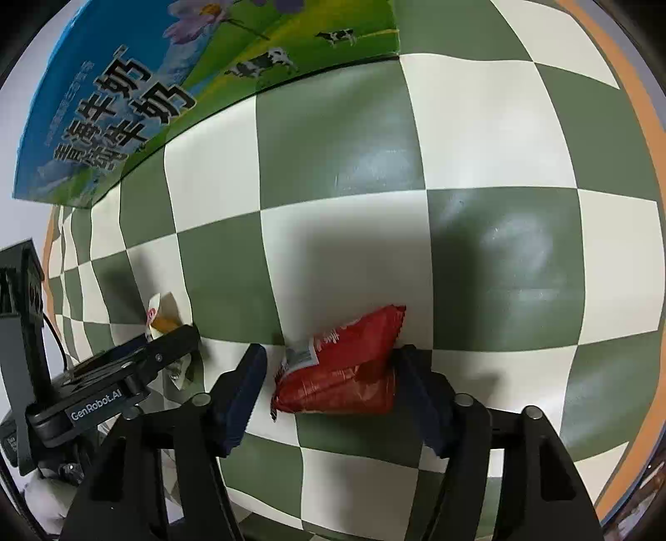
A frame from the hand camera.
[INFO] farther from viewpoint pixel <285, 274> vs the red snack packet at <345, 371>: pixel <285, 274>
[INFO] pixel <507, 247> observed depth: 9 centimeters
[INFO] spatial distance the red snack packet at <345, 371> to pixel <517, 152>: 12 centimeters
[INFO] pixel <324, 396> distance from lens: 9 centimeters
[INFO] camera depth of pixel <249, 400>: 8 centimeters
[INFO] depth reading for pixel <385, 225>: 10 centimeters
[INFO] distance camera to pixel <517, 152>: 8 centimeters
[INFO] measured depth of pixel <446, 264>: 10 centimeters
